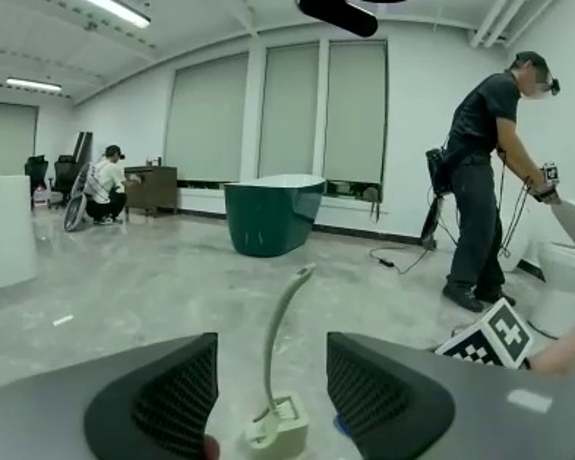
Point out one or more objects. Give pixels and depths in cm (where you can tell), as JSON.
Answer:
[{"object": "white toilet", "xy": [572, 265]}, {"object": "green bathtub", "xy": [274, 216], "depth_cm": 144.0}, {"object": "toilet brush", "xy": [280, 424], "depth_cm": 31.9}]

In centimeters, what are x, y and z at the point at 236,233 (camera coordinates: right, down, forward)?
(-35.9, 2.5, 152.0)

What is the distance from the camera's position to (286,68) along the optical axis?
2.586m

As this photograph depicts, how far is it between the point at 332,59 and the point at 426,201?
210.5 centimetres

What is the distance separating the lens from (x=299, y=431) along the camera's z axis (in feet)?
1.046

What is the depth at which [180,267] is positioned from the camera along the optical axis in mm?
1234

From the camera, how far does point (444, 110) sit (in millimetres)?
2054

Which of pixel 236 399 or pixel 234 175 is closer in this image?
pixel 236 399

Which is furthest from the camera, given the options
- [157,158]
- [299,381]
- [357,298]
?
[157,158]

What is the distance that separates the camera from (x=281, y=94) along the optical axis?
2.662m

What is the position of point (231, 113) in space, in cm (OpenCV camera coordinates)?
(-78.1, -166.8, 288.2)

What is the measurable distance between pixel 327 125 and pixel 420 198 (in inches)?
55.57

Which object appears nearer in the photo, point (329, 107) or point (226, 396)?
point (226, 396)

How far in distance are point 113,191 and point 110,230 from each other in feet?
2.102

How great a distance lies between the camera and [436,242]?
7.341 ft

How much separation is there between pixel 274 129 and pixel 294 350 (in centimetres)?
273.0

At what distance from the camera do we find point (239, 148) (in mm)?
2943

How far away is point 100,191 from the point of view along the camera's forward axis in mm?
1981
